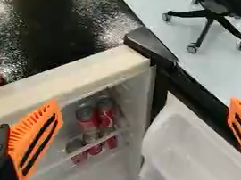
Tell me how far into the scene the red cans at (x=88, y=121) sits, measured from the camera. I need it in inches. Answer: 24.4 in.
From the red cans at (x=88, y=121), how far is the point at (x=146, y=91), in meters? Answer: 0.272 m.
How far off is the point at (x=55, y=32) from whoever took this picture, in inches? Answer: 14.6 in.
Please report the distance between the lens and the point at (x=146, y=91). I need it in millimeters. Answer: 398 mm.
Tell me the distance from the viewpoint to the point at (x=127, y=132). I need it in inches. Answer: 28.7 in.
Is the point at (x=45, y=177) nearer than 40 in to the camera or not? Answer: Yep.
